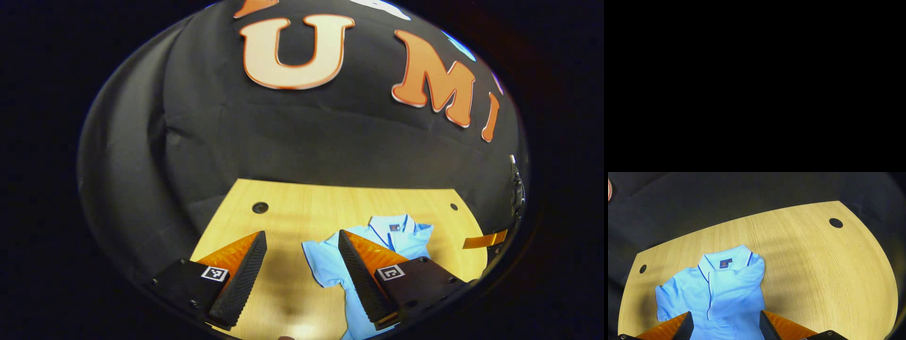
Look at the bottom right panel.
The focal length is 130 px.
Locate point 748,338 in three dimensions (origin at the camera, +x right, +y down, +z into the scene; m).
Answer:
(-0.004, 0.206, 0.237)

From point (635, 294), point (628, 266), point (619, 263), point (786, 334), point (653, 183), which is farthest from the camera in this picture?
point (628, 266)

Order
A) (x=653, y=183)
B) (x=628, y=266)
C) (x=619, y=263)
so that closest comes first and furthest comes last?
(x=653, y=183), (x=619, y=263), (x=628, y=266)

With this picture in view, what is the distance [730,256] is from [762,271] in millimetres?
131

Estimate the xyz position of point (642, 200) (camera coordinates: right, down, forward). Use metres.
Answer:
(-0.346, -0.215, 0.257)

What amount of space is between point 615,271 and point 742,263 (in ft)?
2.460

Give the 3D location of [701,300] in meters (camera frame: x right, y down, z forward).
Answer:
(-0.145, 0.139, 0.315)

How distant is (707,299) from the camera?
1.037 feet

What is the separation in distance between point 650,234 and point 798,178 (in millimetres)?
645

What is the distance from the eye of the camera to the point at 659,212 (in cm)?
34.0

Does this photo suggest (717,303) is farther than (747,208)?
No

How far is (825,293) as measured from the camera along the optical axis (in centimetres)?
27.8

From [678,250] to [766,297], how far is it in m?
0.405

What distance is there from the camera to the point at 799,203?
1.589 feet

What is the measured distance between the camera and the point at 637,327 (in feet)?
0.843

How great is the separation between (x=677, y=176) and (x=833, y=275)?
20.07 inches

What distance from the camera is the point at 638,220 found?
0.329m

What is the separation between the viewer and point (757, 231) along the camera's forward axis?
44.7cm

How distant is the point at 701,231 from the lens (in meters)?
0.505

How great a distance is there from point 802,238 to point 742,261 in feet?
0.668

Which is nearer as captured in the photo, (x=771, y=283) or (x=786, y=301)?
(x=786, y=301)

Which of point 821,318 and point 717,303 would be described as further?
point 717,303

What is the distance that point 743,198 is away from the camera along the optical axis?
0.402 meters
